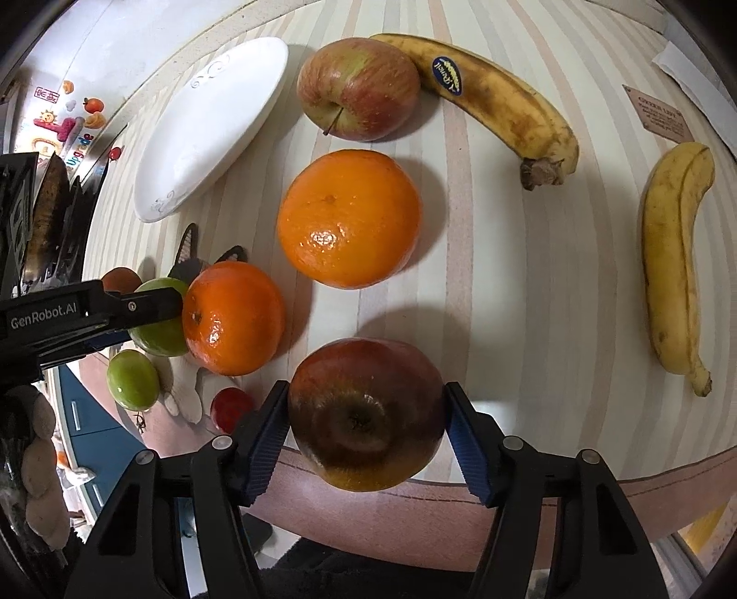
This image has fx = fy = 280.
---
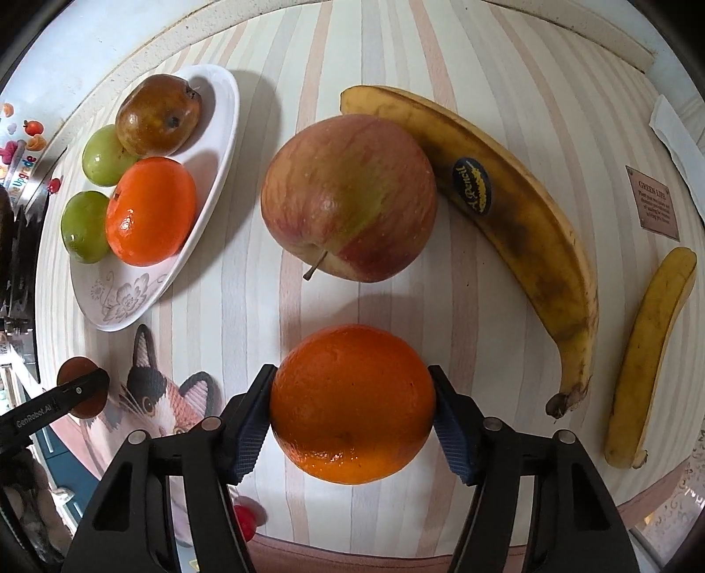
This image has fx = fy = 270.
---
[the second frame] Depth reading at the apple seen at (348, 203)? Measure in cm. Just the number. 7.2
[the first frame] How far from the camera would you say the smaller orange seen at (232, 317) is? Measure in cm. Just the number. 11.8
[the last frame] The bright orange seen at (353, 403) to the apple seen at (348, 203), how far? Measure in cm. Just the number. 5.9
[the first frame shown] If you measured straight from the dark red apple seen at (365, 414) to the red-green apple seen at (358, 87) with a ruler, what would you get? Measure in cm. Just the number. 13.0
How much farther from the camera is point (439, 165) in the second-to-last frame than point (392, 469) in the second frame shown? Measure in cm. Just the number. 4.6
